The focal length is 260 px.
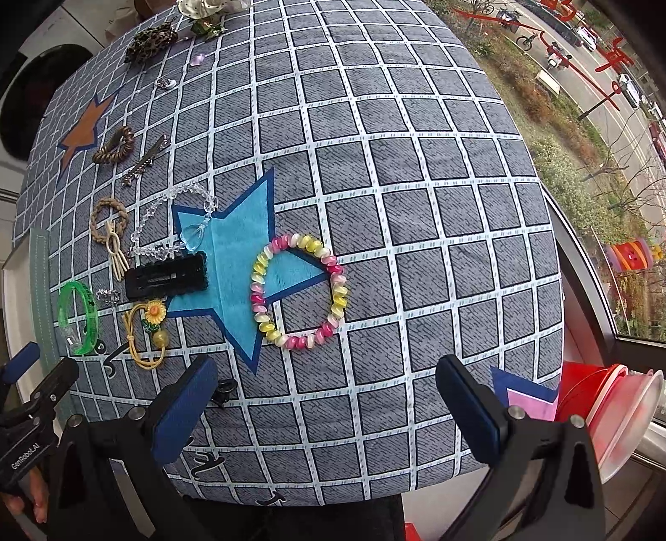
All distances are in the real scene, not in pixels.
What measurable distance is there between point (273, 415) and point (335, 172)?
17.7cm

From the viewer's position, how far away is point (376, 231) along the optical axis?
16.8cm

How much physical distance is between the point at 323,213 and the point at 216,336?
0.370 feet

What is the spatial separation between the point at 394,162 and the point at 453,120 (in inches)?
3.01

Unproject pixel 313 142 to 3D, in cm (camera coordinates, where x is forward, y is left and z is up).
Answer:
(17.3, 1.3, 9.4)

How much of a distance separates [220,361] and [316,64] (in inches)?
10.27

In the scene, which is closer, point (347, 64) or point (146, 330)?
point (146, 330)

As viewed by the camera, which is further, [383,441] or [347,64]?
[347,64]

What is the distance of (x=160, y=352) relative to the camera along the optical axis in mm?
164

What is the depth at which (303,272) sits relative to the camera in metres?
0.167

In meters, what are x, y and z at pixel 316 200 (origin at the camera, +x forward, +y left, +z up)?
(0.171, 0.011, 0.048)

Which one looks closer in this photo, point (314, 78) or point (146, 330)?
point (146, 330)

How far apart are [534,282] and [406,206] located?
0.123 m

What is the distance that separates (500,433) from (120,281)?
266 millimetres

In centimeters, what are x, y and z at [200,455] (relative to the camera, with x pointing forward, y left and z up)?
(15.5, 11.1, -15.4)

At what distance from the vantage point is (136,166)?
6.72 inches

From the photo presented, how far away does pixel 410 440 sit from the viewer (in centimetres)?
15.7

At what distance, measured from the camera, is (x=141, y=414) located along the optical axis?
0.058 meters

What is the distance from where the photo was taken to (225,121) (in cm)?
17.8

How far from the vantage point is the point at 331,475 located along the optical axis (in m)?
0.156

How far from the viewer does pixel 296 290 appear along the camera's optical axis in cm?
16.6
